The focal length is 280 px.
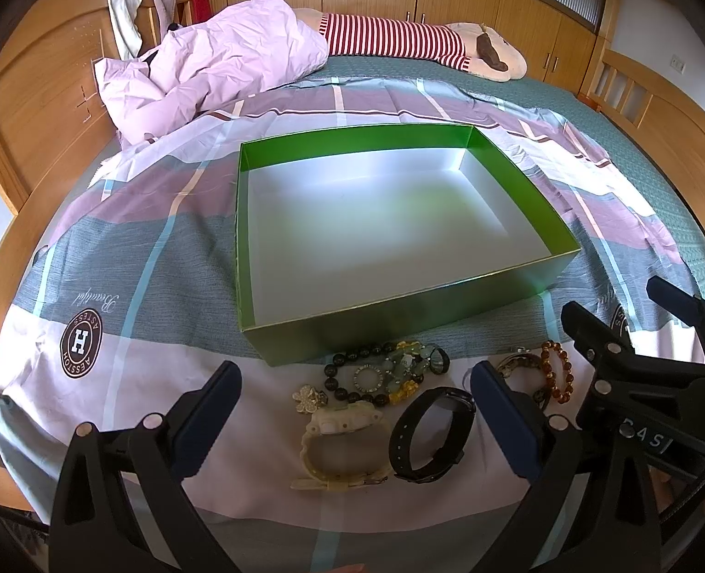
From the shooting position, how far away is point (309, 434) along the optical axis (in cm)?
16.6

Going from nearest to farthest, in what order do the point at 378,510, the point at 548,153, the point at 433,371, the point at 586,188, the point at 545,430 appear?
1. the point at 545,430
2. the point at 378,510
3. the point at 433,371
4. the point at 586,188
5. the point at 548,153

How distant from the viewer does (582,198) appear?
343 mm

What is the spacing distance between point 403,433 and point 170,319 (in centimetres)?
21.3

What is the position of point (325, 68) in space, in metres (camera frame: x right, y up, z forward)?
(-0.078, 0.607, 0.612)

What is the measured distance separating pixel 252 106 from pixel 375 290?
1.462 ft

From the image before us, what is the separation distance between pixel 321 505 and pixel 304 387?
0.291 ft

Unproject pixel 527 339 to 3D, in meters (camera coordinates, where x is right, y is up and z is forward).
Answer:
(0.158, -0.049, 0.218)

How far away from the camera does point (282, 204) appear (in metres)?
0.292

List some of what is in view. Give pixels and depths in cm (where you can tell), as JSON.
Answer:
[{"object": "flower brooch", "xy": [309, 397], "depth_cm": 18.8}, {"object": "cream watch", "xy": [338, 443], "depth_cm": 17.4}, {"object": "black watch", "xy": [430, 436], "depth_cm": 17.7}, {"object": "dark bead bracelet", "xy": [355, 374]}, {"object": "green box", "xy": [401, 321], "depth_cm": 18.8}]

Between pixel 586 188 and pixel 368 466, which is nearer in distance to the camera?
pixel 368 466

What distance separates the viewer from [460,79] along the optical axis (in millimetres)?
635

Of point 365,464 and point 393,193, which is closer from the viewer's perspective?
point 365,464

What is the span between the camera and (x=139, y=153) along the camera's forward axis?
0.320 meters

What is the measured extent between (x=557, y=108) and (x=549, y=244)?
0.903m

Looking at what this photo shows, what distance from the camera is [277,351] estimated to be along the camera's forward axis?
17.7 centimetres

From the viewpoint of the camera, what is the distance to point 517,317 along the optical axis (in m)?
0.228

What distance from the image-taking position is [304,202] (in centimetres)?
29.4
